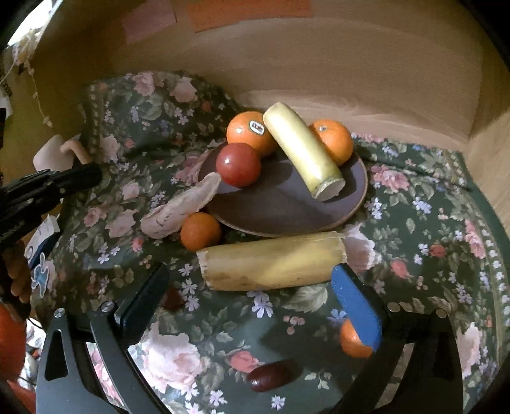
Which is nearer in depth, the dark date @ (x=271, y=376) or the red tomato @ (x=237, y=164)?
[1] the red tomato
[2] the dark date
2
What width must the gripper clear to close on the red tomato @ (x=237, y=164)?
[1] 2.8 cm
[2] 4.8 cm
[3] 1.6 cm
2
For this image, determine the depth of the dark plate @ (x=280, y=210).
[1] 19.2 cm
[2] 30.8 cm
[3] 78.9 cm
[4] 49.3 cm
1
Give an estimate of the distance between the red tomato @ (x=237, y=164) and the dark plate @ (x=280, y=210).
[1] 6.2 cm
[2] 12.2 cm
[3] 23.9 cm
1
